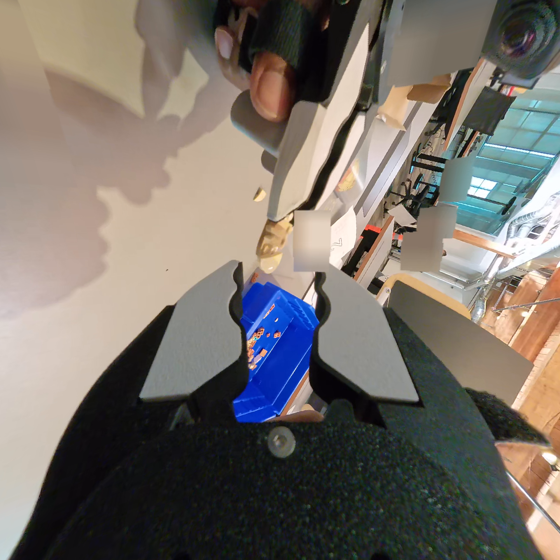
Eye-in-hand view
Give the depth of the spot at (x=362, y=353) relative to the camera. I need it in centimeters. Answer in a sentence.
The depth of the spot at (x=362, y=353) is 7.4 centimeters.
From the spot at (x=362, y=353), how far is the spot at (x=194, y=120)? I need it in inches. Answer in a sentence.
The direct distance between the spot at (x=362, y=353) and the spot at (x=194, y=120) works out to 8.4 inches.
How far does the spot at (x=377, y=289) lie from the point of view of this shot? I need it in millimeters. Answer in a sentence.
The camera is separated from the spot at (x=377, y=289) by 2802 millimeters.
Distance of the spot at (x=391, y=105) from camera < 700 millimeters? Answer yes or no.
yes
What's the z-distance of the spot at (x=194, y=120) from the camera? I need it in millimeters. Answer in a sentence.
The spot at (x=194, y=120) appears at a camera distance of 190 millimeters.
